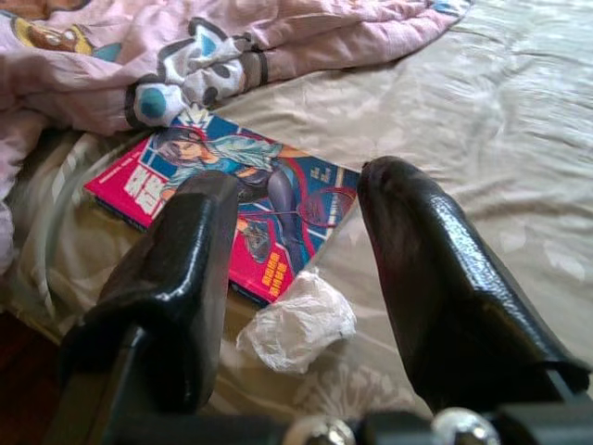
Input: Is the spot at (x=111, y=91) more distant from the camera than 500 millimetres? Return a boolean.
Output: false
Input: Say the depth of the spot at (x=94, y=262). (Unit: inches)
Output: 12.6 inches
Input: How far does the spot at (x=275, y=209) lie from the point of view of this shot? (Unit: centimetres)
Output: 32.6 centimetres
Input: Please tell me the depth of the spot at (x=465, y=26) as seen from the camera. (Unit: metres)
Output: 0.607 metres
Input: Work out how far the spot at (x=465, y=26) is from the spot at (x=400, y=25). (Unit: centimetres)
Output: 14.9 centimetres
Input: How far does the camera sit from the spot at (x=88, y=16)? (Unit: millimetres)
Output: 544 millimetres
